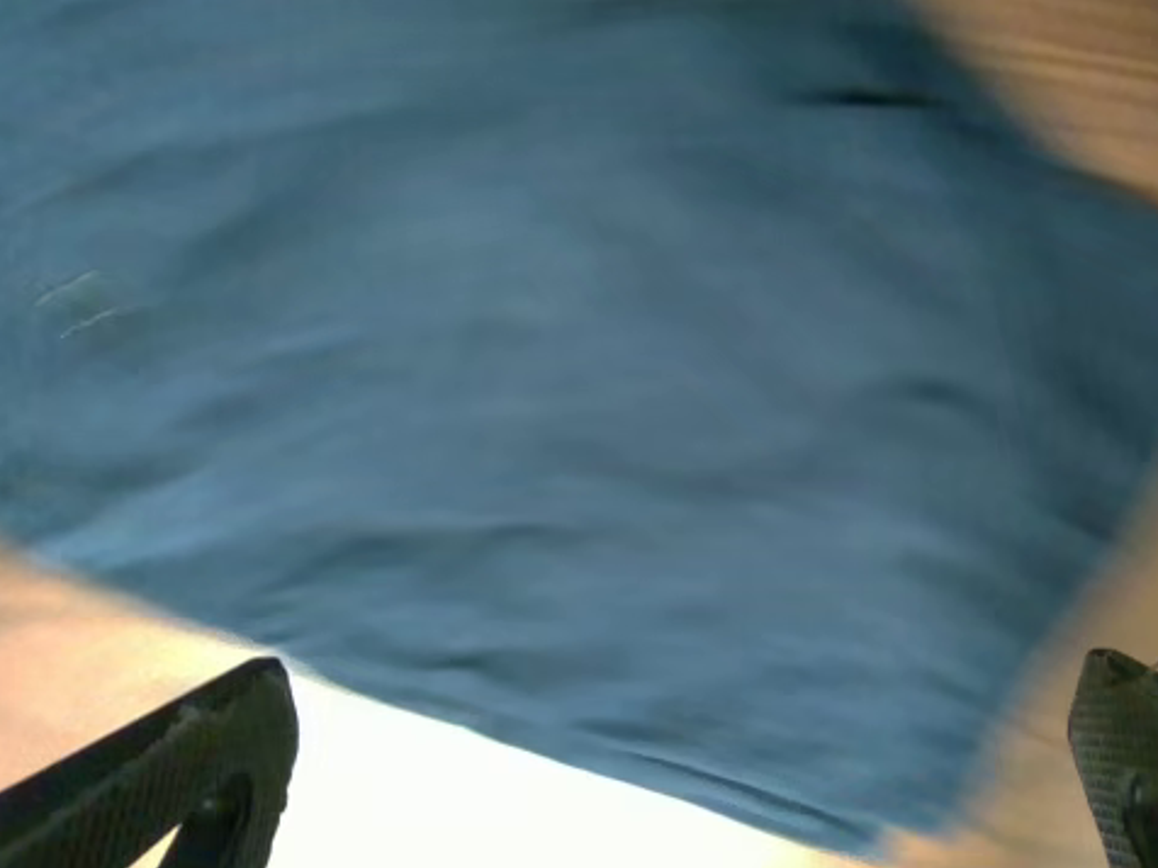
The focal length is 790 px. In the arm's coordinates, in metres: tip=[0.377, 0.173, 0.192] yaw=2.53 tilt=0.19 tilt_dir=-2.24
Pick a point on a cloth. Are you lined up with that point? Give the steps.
Cloth: at (555, 346)
Where the gripper would land: (673, 394)
Error right in the image ≈ -0.043 m
Error up in the image ≈ 0.018 m
Image right, in the arm's axes = (cos(yaw), sin(yaw)) = (cos(2.53), sin(2.53)) = (-0.819, 0.574)
Image up, in the arm's axes = (-sin(yaw), cos(yaw)) = (-0.574, -0.819)
Move = error right · image right + error up · image up = -0.043 · (-0.819, 0.574) + 0.018 · (-0.574, -0.819) = (0.025, -0.039) m
New position = tip + move = (0.377, 0.173) + (0.025, -0.039) = (0.402, 0.134) m
Distance to move = √(0.025² + (-0.039)²) = 0.046 m
Lined up (within 0.02 m)? 0.046 ≥ 0.02, so no
